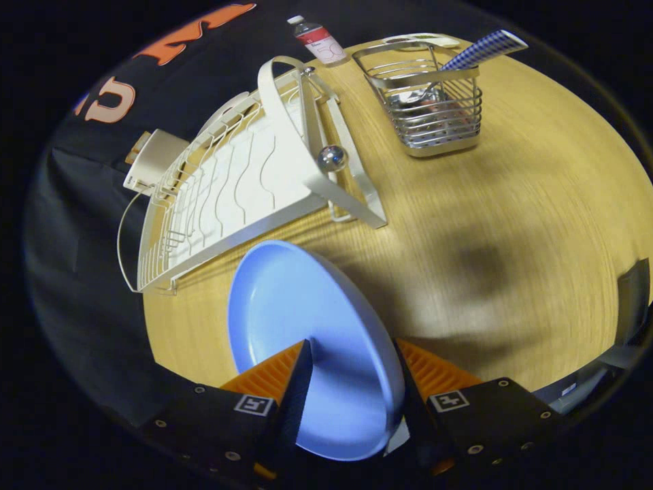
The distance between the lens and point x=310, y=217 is 20.3 cm.
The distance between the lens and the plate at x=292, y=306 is 16.6 cm.
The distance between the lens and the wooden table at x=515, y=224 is 11.1 cm.
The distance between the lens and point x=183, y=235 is 34.7 cm.
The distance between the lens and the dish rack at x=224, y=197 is 29.5 cm.
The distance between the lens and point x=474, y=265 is 12.4 cm.
